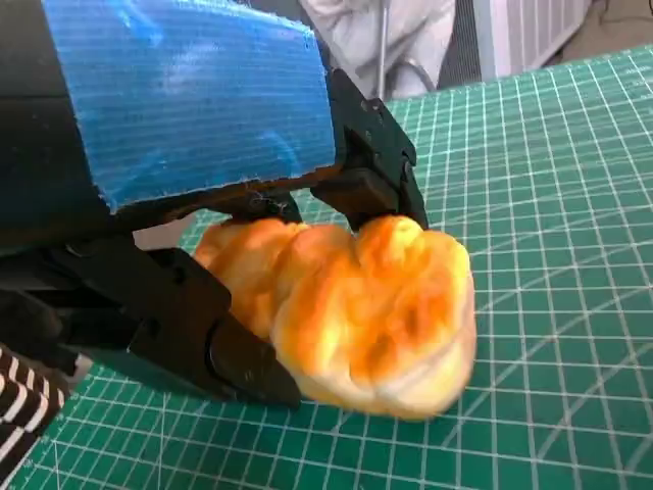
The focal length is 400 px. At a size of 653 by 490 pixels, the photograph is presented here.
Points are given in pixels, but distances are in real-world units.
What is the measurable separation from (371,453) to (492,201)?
0.441 ft

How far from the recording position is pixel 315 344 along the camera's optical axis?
0.123m

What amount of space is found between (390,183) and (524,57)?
1.326m

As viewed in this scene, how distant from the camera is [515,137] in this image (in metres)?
0.233

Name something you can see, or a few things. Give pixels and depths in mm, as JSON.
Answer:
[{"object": "golden bread roll", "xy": [356, 306], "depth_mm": 131}]

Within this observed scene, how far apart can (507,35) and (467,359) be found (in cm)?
123.7

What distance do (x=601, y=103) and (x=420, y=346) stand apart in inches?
7.97

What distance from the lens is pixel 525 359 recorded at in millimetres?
141

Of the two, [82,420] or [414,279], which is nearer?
[414,279]

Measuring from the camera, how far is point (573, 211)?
0.591ft

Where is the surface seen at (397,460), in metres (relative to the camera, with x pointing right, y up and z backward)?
(0.024, -0.071, -0.133)

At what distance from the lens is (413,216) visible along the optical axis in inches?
5.86

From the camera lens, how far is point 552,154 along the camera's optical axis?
212 mm

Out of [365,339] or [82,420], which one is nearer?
[365,339]

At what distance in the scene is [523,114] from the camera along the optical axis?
0.246m

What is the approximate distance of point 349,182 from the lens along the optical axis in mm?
126

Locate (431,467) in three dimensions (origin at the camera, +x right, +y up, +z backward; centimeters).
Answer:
(3.4, -7.1, -12.8)

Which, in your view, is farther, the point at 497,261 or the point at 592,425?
the point at 497,261
